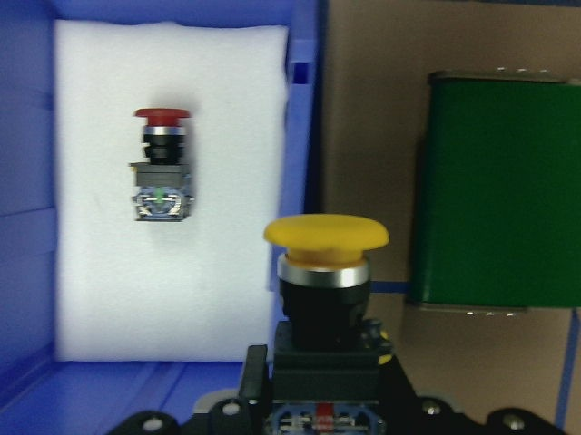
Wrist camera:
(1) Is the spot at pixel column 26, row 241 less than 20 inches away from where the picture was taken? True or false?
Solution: true
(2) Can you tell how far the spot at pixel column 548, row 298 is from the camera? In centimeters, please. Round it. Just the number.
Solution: 29
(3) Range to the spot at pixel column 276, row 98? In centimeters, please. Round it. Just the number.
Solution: 31
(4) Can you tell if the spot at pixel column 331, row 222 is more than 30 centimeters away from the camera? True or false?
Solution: false
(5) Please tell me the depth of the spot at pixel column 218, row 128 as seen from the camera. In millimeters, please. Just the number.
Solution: 315
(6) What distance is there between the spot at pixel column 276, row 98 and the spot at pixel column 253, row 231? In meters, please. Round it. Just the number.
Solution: 0.10
